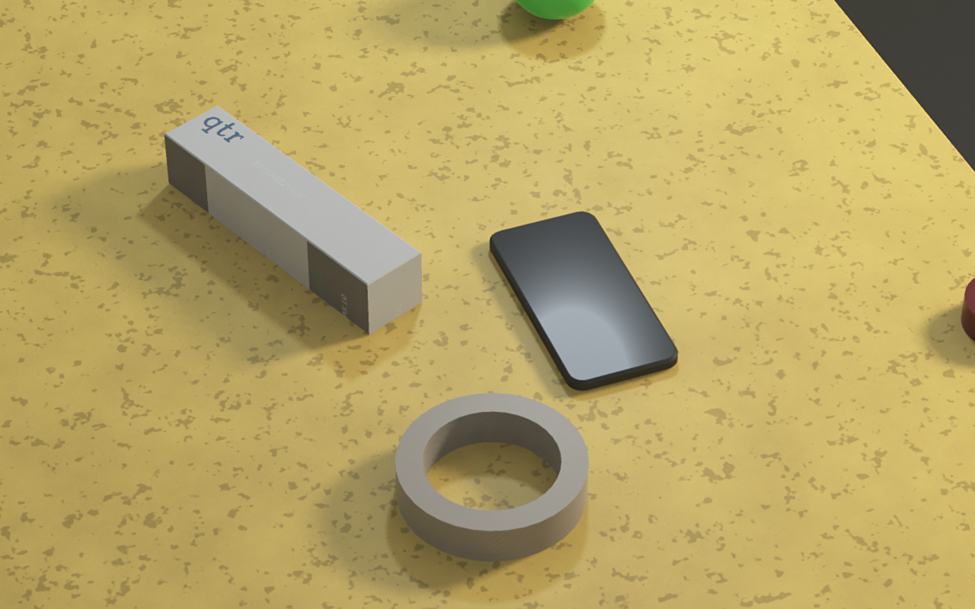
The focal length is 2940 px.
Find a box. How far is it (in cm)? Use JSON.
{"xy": [295, 219], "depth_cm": 172.9}
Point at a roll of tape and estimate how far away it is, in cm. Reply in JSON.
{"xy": [497, 526], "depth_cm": 156.8}
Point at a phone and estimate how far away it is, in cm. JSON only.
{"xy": [583, 301], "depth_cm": 172.4}
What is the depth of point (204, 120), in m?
1.797
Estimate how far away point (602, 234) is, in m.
1.768
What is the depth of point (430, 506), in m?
1.579
